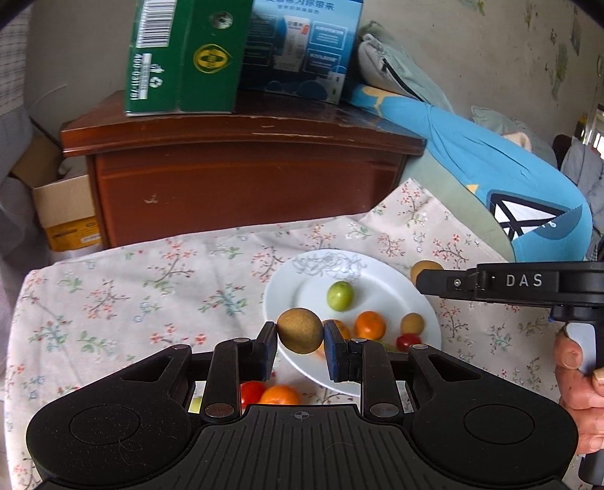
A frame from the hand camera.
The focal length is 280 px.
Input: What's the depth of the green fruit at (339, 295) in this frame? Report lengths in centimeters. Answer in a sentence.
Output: The green fruit at (339, 295) is at a depth of 29.3 centimeters.
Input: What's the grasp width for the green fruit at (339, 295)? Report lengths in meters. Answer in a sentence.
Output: The span of the green fruit at (339, 295) from edge to edge is 0.029 meters.
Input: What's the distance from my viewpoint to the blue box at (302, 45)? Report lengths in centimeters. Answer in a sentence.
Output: The camera is separated from the blue box at (302, 45) by 42.0 centimeters.
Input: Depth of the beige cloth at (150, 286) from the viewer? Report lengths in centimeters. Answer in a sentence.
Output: In camera coordinates, the beige cloth at (150, 286) has a depth of 28.0 centimeters.
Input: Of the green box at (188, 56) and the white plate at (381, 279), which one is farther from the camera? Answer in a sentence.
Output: Between the white plate at (381, 279) and the green box at (188, 56), the greater distance from the camera belongs to the white plate.
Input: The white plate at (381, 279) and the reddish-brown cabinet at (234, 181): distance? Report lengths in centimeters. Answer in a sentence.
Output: Measured point to point, the white plate at (381, 279) and the reddish-brown cabinet at (234, 181) are 22.4 centimeters apart.
